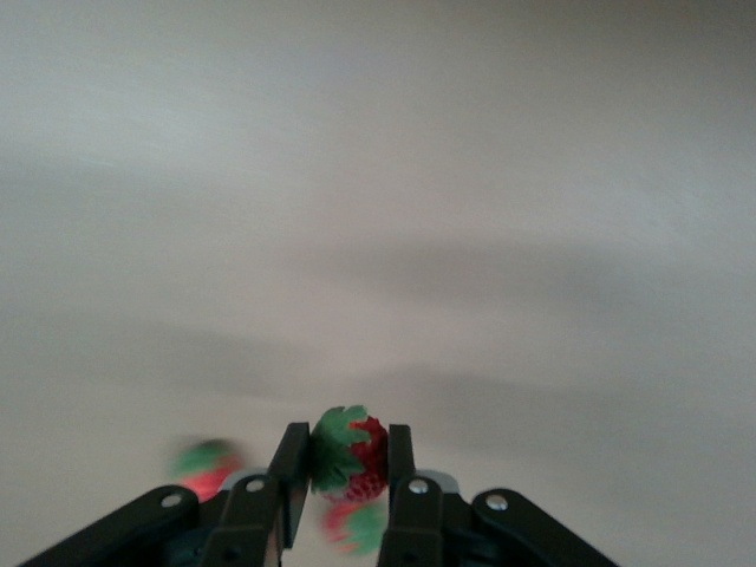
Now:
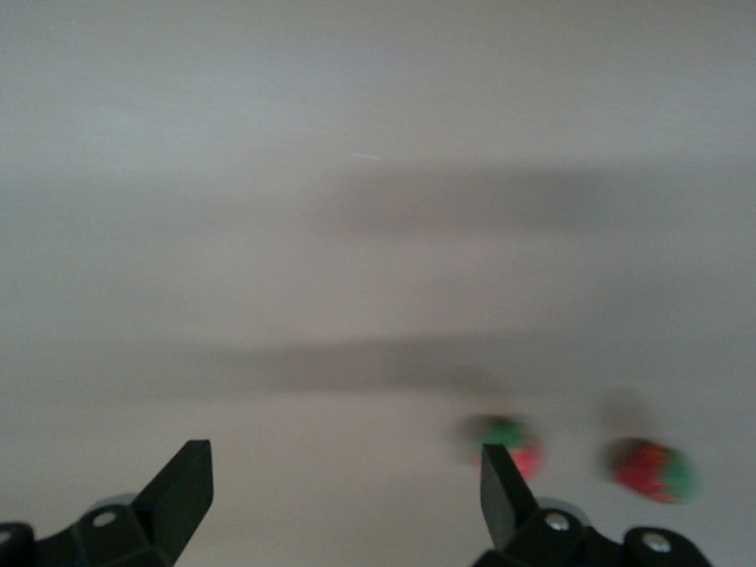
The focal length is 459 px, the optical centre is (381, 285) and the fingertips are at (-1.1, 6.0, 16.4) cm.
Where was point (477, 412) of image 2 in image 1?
[189, 433]
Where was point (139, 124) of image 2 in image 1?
out of view
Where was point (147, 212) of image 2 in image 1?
out of view
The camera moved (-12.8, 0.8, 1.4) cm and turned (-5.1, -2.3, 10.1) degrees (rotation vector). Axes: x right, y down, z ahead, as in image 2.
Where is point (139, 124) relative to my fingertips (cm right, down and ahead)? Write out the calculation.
Match in image 1: out of view, so can't triangulate
Depth ≈ 21.2 cm
Right of the camera = (x − centre x) × depth ÷ focal length = (139 − 381) × 21.2 ÷ 459 = -11.2 cm
Down from the camera = (y − centre y) × depth ÷ focal length = (124 − 285) × 21.2 ÷ 459 = -7.4 cm
Offset = (right, down, depth) − fingertips = (-11.2, -7.4, 21.2) − (-1.1, 6.0, 16.4) = (-10.1, -13.4, 4.8) cm
Between the fingers? no
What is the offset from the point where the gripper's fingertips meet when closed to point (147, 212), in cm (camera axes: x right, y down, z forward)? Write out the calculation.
Match in image 1: out of view, so can't triangulate
Depth ≈ 22.4 cm
Right of the camera = (x − centre x) × depth ÷ focal length = (147 − 381) × 22.4 ÷ 459 = -11.4 cm
Down from the camera = (y − centre y) × depth ÷ focal length = (212 − 285) × 22.4 ÷ 459 = -3.6 cm
Offset = (right, down, depth) − fingertips = (-11.4, -3.6, 22.4) − (-1.1, 6.0, 16.4) = (-10.3, -9.6, 6.0) cm
Between the fingers? no
